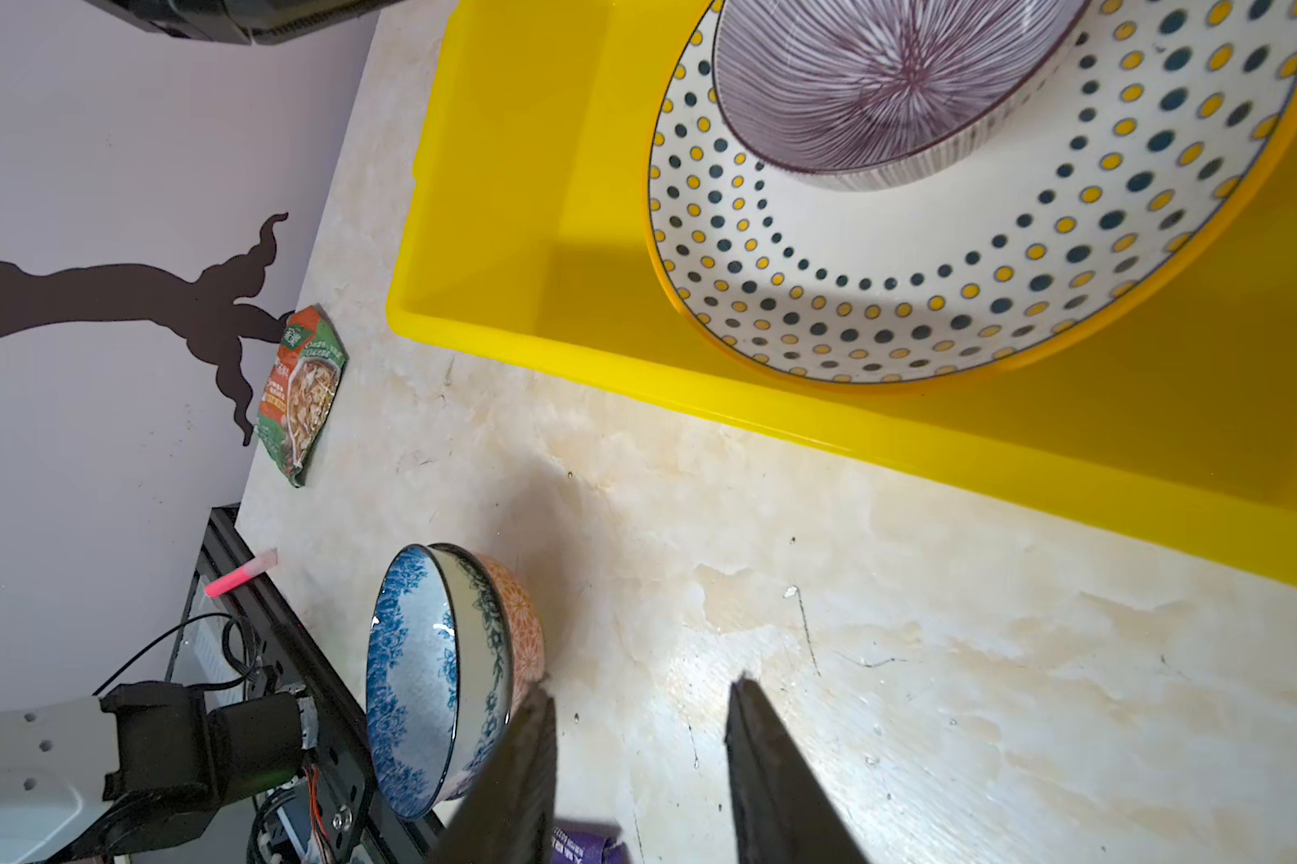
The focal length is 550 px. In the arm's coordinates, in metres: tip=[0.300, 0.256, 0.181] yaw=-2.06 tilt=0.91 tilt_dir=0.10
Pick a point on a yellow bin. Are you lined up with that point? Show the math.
Yellow bin: at (1236, 430)
Going straight down, the gripper lands at: (870, 614)
Offset right in the picture ≈ 0.116 m
Offset up in the picture ≈ 0.058 m
Picture right, in the arm's axes = (cos(yaw), sin(yaw)) = (cos(-2.06), sin(-2.06)) = (-0.470, -0.883)
Picture up, in the arm's axes = (-sin(yaw), cos(yaw)) = (0.883, -0.470)
Move = offset right · picture right + offset up · picture up = 0.116 · (-0.470, -0.883) + 0.058 · (0.883, -0.470) = (-0.003, -0.130) m
New position = tip + move = (0.300, 0.256) + (-0.003, -0.130) = (0.297, 0.126) m
Length of the move = √((-0.003)² + (-0.130)²) = 0.130 m
Lined up (within 0.02 m)? 0.130 ≥ 0.02, so no
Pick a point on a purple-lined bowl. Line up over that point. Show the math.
Purple-lined bowl: at (887, 38)
Going straight down, the gripper lands at: (870, 614)
Offset right in the picture ≈ 0.040 m
Offset up in the picture ≈ 0.202 m
Picture right, in the arm's axes = (cos(yaw), sin(yaw)) = (cos(-2.06), sin(-2.06)) = (-0.470, -0.883)
Picture up, in the arm's axes = (-sin(yaw), cos(yaw)) = (0.883, -0.470)
Move = offset right · picture right + offset up · picture up = 0.040 · (-0.470, -0.883) + 0.202 · (0.883, -0.470) = (0.160, -0.130) m
New position = tip + move = (0.300, 0.256) + (0.160, -0.130) = (0.460, 0.126) m
Length of the move = √(0.160² + (-0.130)²) = 0.206 m
Lined up already (within 0.02 m)? 0.206 ≥ 0.02, so no
